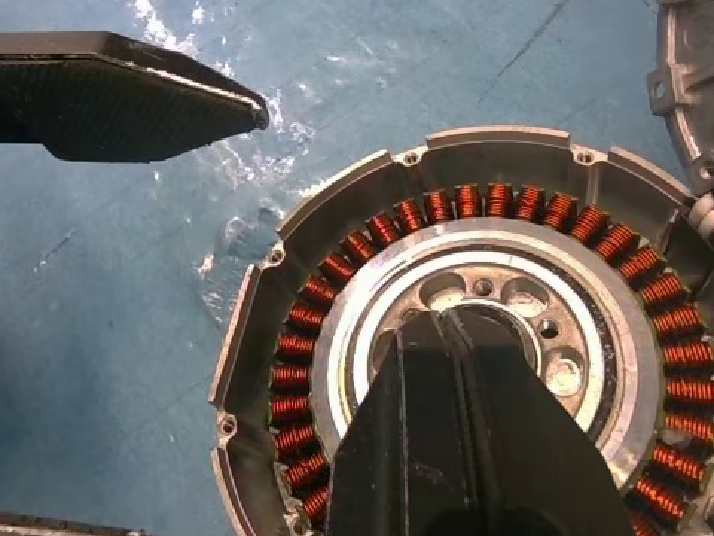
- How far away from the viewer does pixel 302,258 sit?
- Pixel 302,258 sits about 128 mm away.
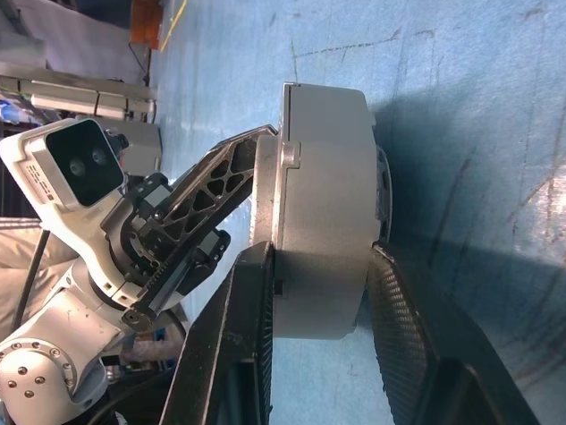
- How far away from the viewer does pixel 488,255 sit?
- Pixel 488,255 sits about 102 mm away.
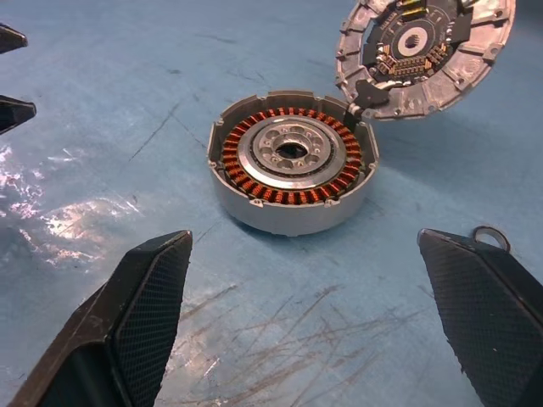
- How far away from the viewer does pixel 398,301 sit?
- Pixel 398,301 sits about 159 mm away.
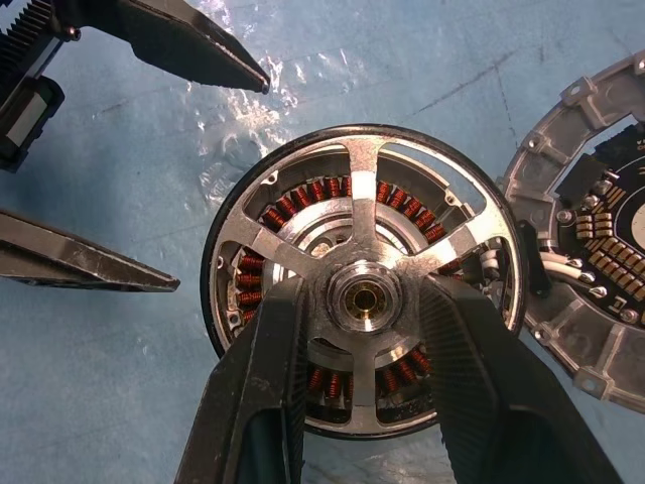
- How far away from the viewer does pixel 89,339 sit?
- Pixel 89,339 sits about 159 mm away.
